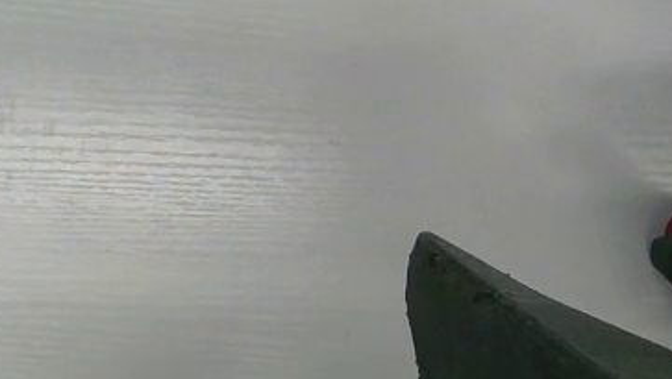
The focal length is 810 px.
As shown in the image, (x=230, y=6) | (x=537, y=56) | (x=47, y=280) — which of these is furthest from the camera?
(x=537, y=56)

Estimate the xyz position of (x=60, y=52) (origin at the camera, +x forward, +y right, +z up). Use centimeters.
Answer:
(30.8, -11.1, 5.5)

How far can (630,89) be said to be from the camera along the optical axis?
35.7 cm

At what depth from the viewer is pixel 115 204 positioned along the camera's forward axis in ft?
1.009

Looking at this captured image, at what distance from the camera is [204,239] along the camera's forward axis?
1.030ft

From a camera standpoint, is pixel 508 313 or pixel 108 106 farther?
pixel 108 106

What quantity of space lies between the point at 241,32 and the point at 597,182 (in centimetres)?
15.7

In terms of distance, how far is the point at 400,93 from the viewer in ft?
1.102

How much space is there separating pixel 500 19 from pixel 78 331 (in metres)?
0.214

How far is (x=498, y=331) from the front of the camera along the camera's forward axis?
109 millimetres

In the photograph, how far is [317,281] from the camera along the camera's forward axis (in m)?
0.322

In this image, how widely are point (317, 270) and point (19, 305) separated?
117 millimetres

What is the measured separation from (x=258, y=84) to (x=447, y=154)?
0.081 metres

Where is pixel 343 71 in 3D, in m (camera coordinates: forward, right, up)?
(0.332, 0.002, 0.048)

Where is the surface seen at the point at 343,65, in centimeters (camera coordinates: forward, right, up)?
(33.2, 0.2, 5.1)

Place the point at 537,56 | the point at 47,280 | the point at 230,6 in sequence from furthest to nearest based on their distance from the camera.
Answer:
1. the point at 537,56
2. the point at 230,6
3. the point at 47,280

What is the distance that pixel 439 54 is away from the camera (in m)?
0.341

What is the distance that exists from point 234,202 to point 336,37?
0.080 meters

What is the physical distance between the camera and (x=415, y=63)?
13.32 inches

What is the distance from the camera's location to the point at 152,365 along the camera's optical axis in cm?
30.6

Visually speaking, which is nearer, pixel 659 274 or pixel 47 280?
pixel 47 280

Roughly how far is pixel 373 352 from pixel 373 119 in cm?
9.2
